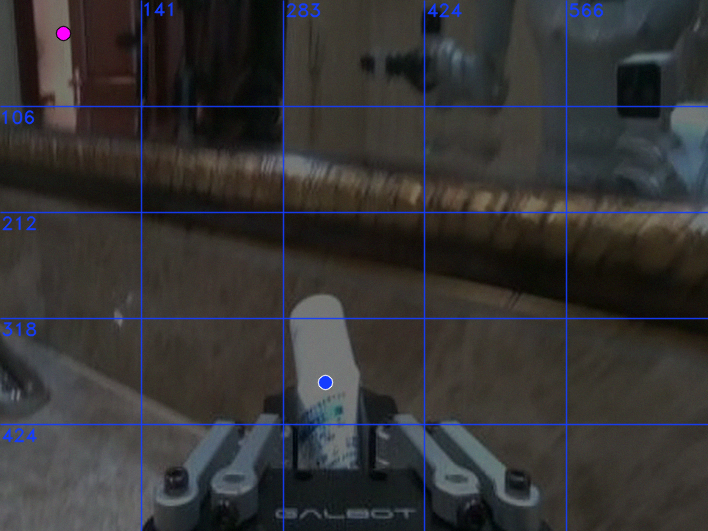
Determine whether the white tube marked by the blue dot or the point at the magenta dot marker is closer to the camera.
white tube marked by the blue dot
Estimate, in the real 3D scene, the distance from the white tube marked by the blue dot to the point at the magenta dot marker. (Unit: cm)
260.5
